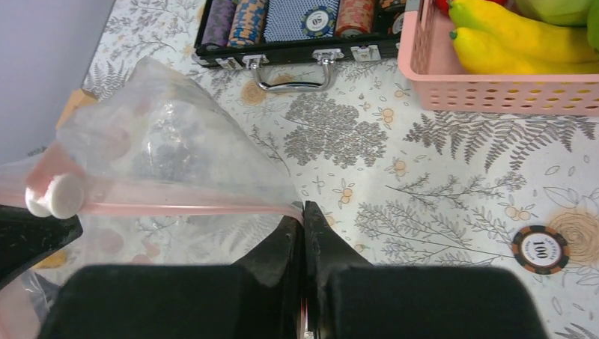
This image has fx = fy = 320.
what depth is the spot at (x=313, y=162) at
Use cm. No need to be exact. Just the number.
37
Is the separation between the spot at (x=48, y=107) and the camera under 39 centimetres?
No.
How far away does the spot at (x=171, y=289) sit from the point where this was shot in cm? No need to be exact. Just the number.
3
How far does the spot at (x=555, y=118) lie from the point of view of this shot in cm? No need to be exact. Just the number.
28
